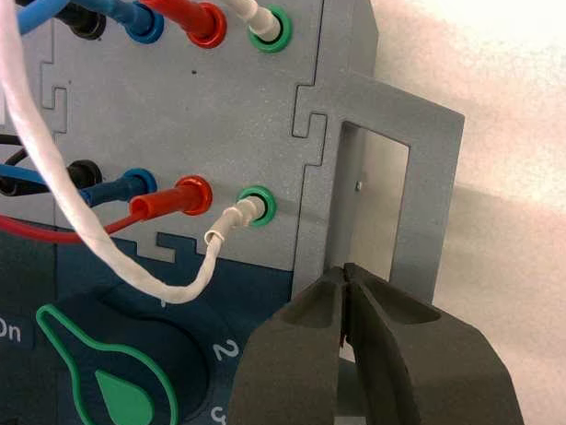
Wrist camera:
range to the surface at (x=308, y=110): 12.4 cm.
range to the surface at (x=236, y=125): 13.2 cm.
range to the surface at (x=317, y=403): 6.9 cm.
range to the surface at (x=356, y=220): 21.2 cm.
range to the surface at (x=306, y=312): 9.4 cm.
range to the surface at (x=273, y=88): 12.6 cm.
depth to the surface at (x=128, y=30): 13.3 cm.
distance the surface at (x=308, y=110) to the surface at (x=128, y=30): 6.6 cm.
